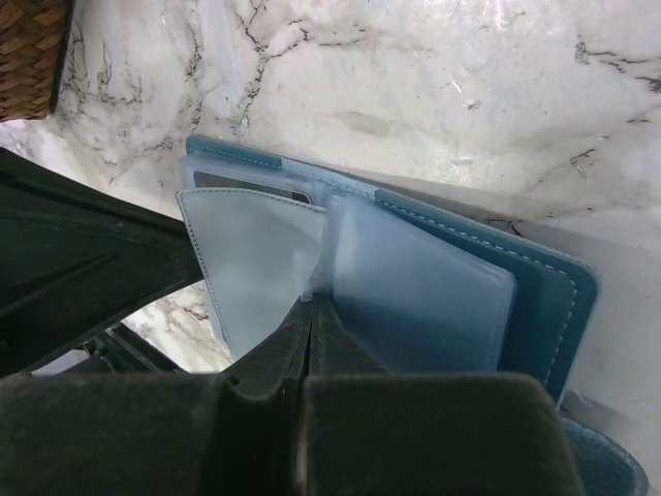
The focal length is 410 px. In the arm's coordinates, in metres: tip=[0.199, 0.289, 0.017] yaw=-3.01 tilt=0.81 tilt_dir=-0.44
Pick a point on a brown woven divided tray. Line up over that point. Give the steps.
Brown woven divided tray: pixel (33, 25)
Spot straight below the gripper: (328, 296)
Error right in the picture: about -0.171 m
Error up in the picture: about 0.097 m
Picture right, in the arm's axes = (cos(yaw), sin(yaw)) = (cos(-3.01), sin(-3.01)) = (-0.991, -0.131)
Picture up, in the arm's axes = (-sin(yaw), cos(yaw)) = (0.131, -0.991)
Move = error right * picture right + error up * picture up = -0.171 * (-0.991, -0.131) + 0.097 * (0.131, -0.991) = (0.182, -0.074) m
New position = tip + move = (0.199, 0.289) + (0.182, -0.074) = (0.381, 0.215) m
Length of the move = sqrt(0.182^2 + (-0.074)^2) = 0.196 m
Lined up already (within 0.02 m)? 0.196 >= 0.02, so no
